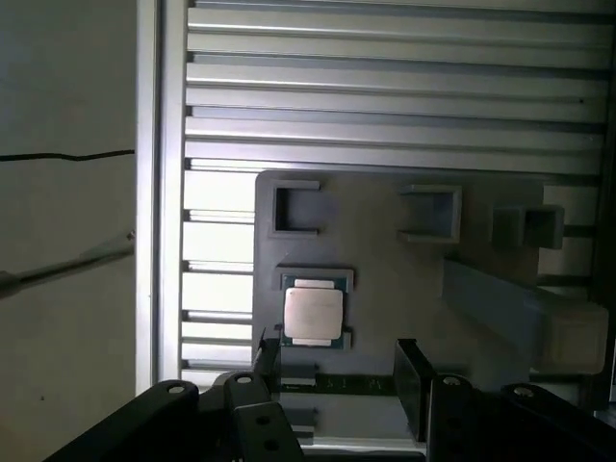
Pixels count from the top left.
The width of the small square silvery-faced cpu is 0.043 metres.
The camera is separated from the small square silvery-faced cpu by 0.276 metres.
